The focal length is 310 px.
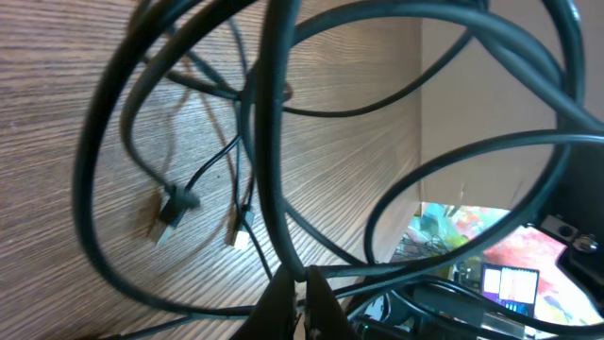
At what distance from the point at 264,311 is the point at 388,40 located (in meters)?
0.550

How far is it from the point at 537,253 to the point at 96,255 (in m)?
2.616

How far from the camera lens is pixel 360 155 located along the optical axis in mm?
457

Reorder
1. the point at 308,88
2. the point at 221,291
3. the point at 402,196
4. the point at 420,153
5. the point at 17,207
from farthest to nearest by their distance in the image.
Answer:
the point at 420,153
the point at 402,196
the point at 308,88
the point at 221,291
the point at 17,207

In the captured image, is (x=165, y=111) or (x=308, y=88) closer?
(x=165, y=111)

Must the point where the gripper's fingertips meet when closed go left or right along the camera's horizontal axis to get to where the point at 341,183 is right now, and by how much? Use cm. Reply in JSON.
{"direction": "right", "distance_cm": 5.2}

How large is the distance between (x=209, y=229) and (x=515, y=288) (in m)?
2.526

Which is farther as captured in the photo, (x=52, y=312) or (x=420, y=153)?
(x=420, y=153)

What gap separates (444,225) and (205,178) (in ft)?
8.471

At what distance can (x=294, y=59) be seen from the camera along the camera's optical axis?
292 mm

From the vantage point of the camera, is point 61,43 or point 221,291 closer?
point 61,43

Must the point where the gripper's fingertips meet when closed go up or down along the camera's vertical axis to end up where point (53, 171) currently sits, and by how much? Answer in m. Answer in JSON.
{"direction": "up", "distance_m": 0.033}

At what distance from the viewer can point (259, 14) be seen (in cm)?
24.5

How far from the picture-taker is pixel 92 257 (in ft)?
0.501

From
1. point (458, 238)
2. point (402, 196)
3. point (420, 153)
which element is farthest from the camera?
point (458, 238)

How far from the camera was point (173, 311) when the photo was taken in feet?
0.645

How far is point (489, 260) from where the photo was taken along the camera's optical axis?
222.3cm

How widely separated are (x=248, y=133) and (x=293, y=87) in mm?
85

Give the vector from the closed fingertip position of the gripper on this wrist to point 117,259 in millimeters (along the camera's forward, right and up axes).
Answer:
(69, -99, -14)

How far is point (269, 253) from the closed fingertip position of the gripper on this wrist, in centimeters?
19.1

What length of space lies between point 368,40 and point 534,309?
8.166 ft

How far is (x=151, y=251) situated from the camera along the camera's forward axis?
0.181m

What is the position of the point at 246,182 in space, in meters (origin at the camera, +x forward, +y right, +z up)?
(0.248, -0.045, -0.010)

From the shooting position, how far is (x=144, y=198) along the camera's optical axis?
0.574 feet

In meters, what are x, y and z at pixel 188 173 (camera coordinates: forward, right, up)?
(0.200, -0.075, -0.002)

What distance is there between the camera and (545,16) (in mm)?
612

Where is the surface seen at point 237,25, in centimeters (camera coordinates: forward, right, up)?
(22.6, -4.8, 10.8)
